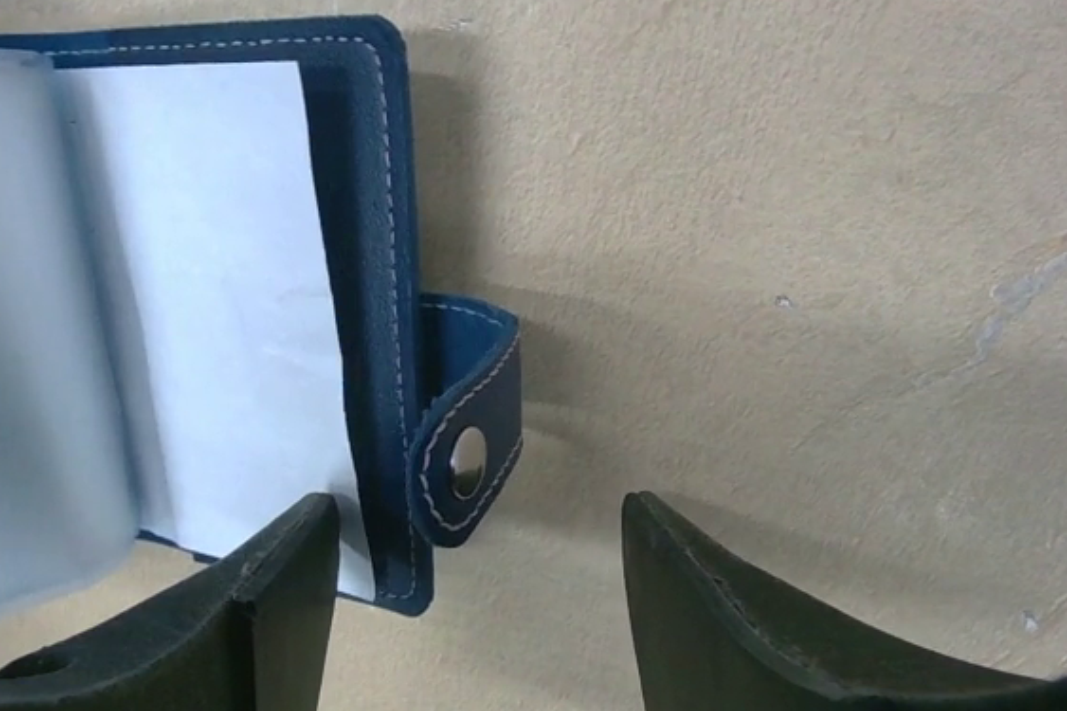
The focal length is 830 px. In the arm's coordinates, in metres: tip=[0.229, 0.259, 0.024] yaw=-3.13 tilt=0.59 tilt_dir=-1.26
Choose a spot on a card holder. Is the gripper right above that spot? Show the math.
Card holder: at (429, 346)
Going straight down, the gripper lands at: (478, 509)
Gap right in the image: about -0.009 m
Gap up in the image: about 0.030 m
Image right, in the arm's axes = (cos(yaw), sin(yaw)) = (cos(-3.13), sin(-3.13)) = (-1.000, -0.012)
Image up, in the arm's axes = (-sin(yaw), cos(yaw)) = (0.012, -1.000)
Move = gap right * image right + gap up * image up = -0.009 * (-1.000, -0.012) + 0.030 * (0.012, -1.000) = (0.009, -0.030) m
Target = tip + move = (0.229, 0.259) + (0.009, -0.030) = (0.238, 0.229) m
Length of the move = sqrt(0.009^2 + (-0.030)^2) = 0.031 m
Lined up (within 0.02 m)? 0.031 >= 0.02, so no
